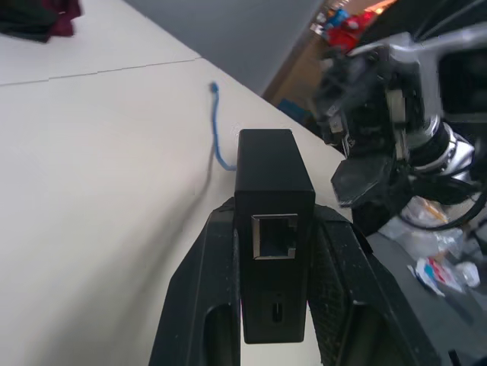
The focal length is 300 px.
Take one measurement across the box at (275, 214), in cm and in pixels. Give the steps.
Actual size ≈ 7.3 cm
Opposite edges: (275, 130), (275, 341)
Apparent size = 341 - 130 = 211 px
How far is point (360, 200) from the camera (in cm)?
15.1
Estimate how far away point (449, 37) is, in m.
0.152
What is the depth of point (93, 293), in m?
0.171
